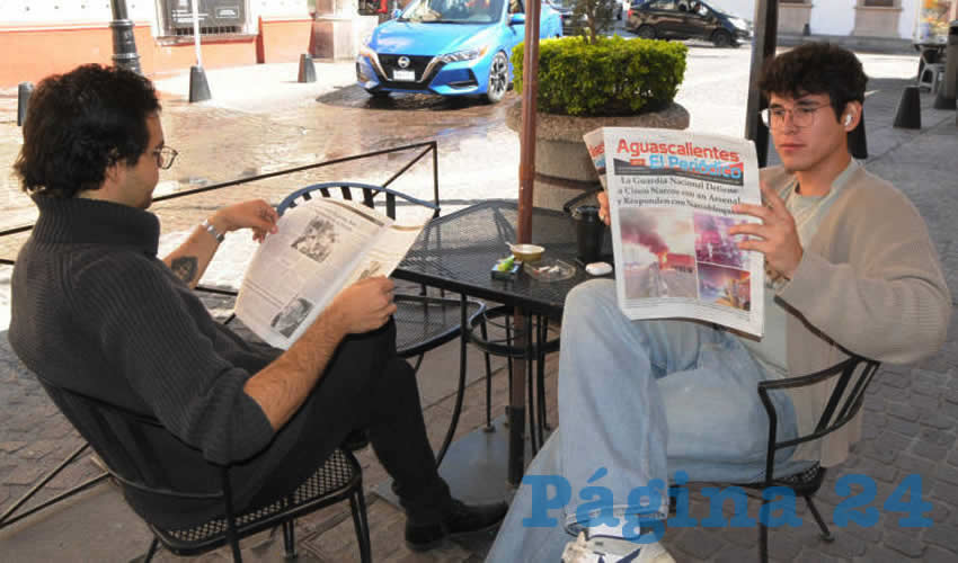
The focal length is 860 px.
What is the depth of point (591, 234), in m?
2.516
